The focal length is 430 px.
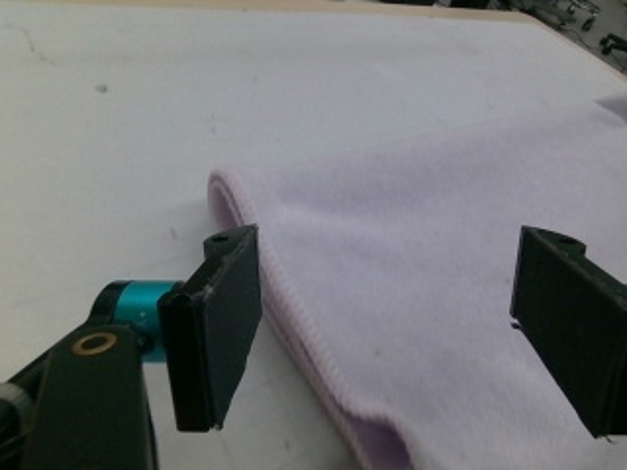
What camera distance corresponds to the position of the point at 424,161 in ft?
0.741

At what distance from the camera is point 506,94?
0.338 meters

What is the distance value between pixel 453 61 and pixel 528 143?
12.1 centimetres

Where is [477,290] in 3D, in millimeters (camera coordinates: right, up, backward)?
(70, -24, -177)

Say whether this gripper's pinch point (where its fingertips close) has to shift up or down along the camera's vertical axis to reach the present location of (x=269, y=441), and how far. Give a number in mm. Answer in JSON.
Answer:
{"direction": "down", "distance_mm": 53}

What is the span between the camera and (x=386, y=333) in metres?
0.149

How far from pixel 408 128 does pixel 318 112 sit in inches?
2.29

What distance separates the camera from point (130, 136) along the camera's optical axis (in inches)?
7.90

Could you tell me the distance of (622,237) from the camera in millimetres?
232

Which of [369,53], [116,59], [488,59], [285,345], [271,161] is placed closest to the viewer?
[285,345]

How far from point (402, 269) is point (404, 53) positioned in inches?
9.29

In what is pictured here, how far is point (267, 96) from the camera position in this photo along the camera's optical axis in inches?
9.81

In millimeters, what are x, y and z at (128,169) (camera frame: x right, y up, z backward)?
(-78, 28, -187)

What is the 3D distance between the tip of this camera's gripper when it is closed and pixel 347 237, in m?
0.066

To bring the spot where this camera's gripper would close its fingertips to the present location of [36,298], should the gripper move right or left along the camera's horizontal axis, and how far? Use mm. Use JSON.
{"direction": "left", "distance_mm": 106}

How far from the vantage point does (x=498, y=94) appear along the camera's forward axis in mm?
333

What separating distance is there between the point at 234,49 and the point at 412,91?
0.124 meters

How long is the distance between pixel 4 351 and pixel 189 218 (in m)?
0.073

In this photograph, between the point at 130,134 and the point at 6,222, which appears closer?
the point at 6,222

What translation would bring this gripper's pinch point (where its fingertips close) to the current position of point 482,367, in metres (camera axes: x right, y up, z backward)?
(0.044, -0.041, -0.039)

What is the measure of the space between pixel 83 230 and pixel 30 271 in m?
0.022

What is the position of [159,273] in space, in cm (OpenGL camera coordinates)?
(-5.4, -1.4, -15.6)

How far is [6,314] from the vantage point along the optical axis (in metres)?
0.135

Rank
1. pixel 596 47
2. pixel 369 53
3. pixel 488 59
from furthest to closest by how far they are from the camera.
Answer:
pixel 596 47 → pixel 488 59 → pixel 369 53

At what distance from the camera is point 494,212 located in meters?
0.216

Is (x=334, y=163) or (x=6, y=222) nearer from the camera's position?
(x=6, y=222)
